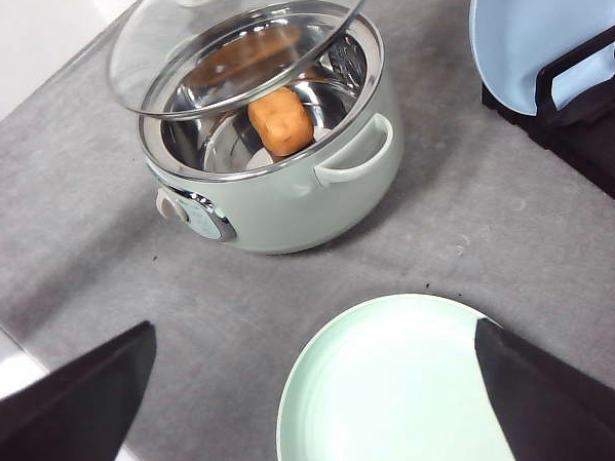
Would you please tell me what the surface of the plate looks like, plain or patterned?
The plate has a plain surface with no visible pattern.
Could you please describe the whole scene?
A pale green pot with a shiny metal interior sits on a grey surface, with a clear lid tilted over its opening and a lumpy orange-brown item inside. A pale mint-green plate lies in front of it, and a light blue and black object is partly visible at the upper right. Dark gripper fingers show at the lower left and lower right edges.
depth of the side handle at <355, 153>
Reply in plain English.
The camera is 14.7 inches from the side handle at <355, 153>.
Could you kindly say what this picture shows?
It shows a gripper's view of a grey surface holding a pale green pot with an orange-brown item inside, a clear lid over the pot, and a mint-green plate.
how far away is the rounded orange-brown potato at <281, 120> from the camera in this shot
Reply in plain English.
Close to 17.4 inches.
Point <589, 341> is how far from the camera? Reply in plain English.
Maybe 13.8 inches.
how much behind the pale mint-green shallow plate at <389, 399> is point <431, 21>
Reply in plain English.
Around 9.7 inches, I think.
